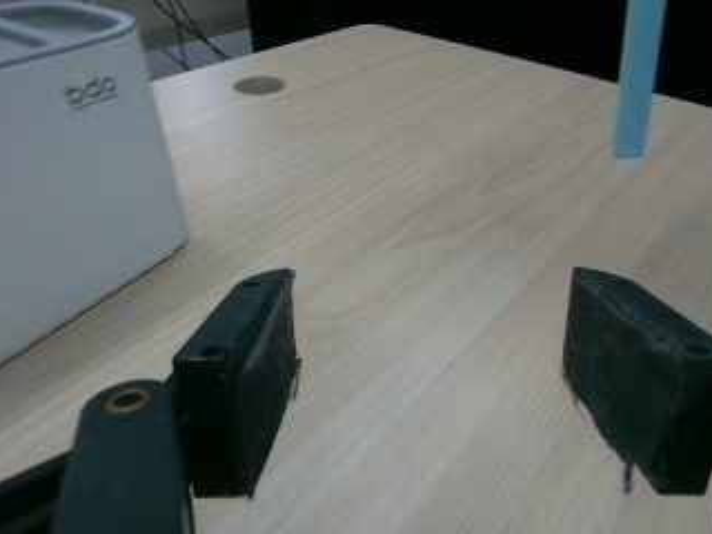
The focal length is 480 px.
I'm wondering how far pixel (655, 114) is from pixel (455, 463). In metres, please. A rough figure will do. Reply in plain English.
About 0.40 m apart.

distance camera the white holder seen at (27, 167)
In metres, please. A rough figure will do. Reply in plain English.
I'd estimate 0.18 m.

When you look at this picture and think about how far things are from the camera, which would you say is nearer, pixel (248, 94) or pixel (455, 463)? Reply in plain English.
Pixel (455, 463) is nearer.

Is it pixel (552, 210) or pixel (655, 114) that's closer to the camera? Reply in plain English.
It's pixel (552, 210).

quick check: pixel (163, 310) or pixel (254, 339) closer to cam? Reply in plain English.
Pixel (254, 339), it seems.

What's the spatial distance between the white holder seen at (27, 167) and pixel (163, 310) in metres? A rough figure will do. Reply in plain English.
About 0.08 m.

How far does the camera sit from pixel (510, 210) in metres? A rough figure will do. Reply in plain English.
Somewhere near 0.30 m.

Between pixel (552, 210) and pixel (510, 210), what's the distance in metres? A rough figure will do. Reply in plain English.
0.03 m

